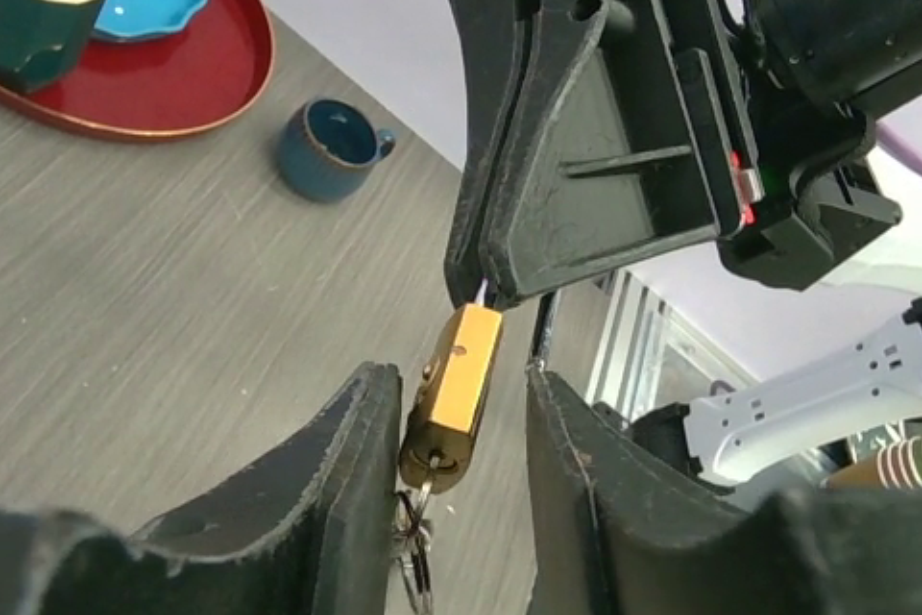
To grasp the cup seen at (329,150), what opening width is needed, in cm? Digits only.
7.9
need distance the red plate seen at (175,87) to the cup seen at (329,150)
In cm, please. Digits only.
14.2
